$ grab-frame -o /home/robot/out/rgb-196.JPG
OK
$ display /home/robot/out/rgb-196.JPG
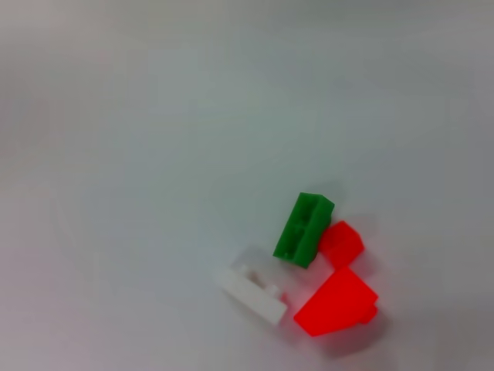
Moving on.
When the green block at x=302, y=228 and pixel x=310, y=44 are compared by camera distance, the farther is pixel x=310, y=44.
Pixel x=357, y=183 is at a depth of 22.1 centimeters.
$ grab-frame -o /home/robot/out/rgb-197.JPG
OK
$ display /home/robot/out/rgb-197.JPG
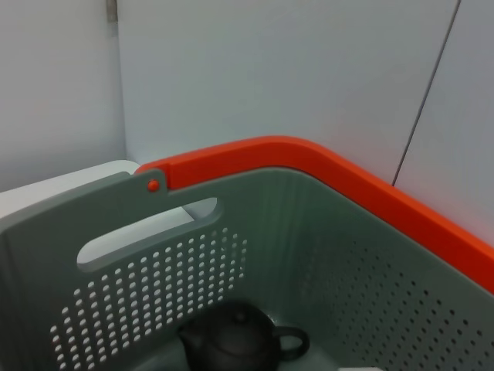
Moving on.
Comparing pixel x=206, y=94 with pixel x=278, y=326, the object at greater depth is pixel x=206, y=94.
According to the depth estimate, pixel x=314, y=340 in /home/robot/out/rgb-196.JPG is 20.7 centimeters from the camera.
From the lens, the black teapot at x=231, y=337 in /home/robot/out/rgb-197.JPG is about 37.7 centimeters away.
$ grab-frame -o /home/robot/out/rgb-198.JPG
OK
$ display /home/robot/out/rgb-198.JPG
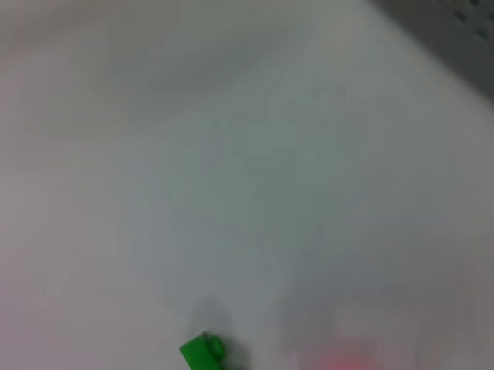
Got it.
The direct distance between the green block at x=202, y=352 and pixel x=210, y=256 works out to 3.9 centimeters.
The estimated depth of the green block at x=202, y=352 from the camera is 18.7 centimeters.
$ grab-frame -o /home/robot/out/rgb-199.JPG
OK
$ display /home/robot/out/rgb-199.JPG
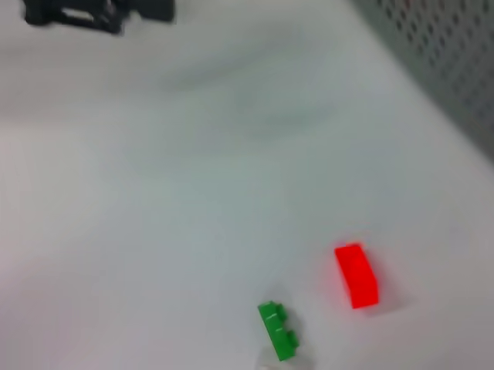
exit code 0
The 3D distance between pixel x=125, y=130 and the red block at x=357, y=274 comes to 17.5 centimeters.
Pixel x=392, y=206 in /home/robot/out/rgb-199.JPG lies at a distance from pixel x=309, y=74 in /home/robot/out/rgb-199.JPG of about 10.3 centimeters.
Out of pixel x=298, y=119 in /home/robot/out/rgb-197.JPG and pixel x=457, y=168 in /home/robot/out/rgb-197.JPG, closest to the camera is pixel x=457, y=168 in /home/robot/out/rgb-197.JPG.
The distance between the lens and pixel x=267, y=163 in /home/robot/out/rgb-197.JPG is 36.7 centimeters.
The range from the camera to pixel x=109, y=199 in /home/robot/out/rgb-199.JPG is 30.0 centimeters.
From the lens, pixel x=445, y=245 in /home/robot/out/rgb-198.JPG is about 20.1 centimeters away.
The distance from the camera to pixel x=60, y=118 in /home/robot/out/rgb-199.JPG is 32.0 centimeters.
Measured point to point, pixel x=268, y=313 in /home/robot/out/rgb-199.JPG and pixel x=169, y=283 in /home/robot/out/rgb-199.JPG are 6.3 centimeters apart.
